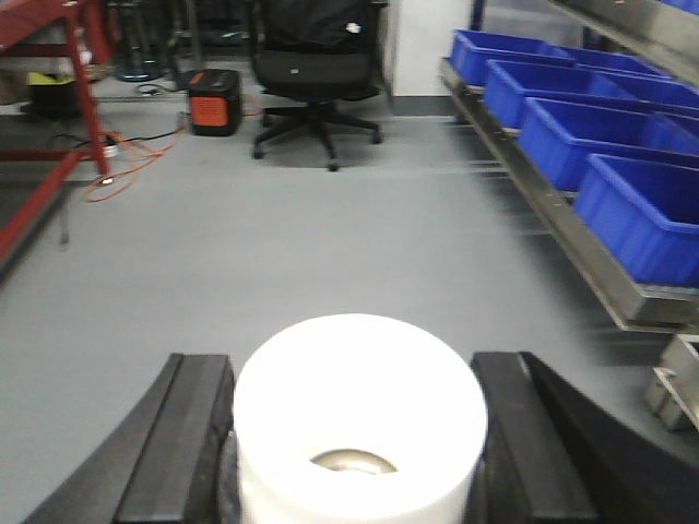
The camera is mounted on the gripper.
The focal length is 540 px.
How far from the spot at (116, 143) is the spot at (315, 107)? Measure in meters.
About 0.99 m.

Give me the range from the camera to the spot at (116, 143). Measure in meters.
About 2.63 m.

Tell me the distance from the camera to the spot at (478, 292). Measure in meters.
About 1.78 m.

